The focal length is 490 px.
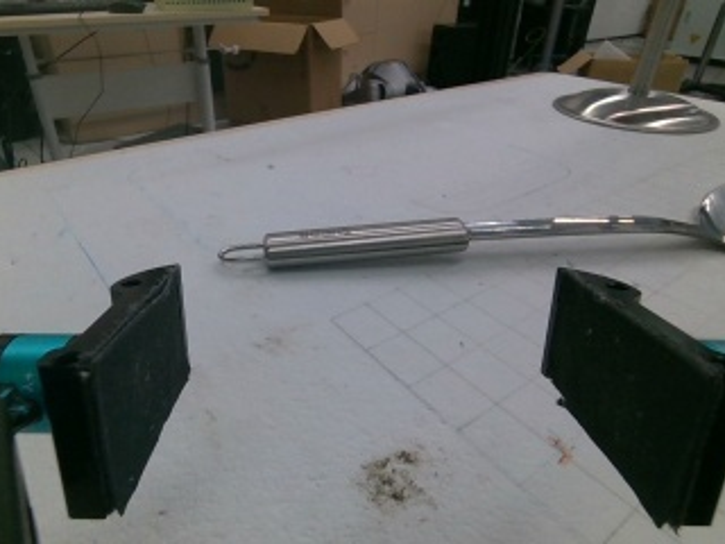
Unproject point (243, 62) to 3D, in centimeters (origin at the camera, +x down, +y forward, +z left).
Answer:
(-99.6, 228.8, 56.8)

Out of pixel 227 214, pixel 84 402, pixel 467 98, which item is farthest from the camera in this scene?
pixel 467 98

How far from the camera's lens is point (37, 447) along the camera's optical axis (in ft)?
0.473

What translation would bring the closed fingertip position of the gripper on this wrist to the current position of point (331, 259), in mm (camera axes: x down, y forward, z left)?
(-14, 130, 15)

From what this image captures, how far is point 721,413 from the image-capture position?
0.065 meters

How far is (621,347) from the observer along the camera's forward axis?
8.4 centimetres

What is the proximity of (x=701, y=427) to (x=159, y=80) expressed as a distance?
205.1 cm

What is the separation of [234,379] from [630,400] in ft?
0.436

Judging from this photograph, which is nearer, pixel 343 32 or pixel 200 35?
pixel 200 35

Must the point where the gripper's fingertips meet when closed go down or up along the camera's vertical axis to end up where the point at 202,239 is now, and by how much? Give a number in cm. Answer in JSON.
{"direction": "up", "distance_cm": 2.6}

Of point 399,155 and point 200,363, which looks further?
point 399,155

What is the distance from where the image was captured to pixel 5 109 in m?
2.035

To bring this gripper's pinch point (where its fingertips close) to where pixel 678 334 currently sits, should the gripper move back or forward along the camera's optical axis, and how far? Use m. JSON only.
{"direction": "back", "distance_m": 0.038}

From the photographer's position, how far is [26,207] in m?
0.286

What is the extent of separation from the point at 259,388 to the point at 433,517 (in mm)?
72

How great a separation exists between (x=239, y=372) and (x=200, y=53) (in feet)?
6.329

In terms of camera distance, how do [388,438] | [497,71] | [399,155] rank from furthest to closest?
[497,71]
[399,155]
[388,438]

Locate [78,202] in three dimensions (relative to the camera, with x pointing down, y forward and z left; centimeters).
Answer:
(-4.4, 29.5, 18.0)

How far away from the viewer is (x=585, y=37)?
10.965ft

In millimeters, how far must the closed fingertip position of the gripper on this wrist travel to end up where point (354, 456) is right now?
64

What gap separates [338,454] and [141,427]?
3.52 inches

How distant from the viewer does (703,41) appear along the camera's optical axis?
3416mm

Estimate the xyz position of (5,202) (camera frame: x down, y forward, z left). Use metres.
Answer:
(-0.044, 0.290, 0.226)

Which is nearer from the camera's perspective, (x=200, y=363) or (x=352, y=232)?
(x=200, y=363)

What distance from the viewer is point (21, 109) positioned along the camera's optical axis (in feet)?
6.721

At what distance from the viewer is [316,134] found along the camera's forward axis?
0.426m

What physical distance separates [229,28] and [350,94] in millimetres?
737
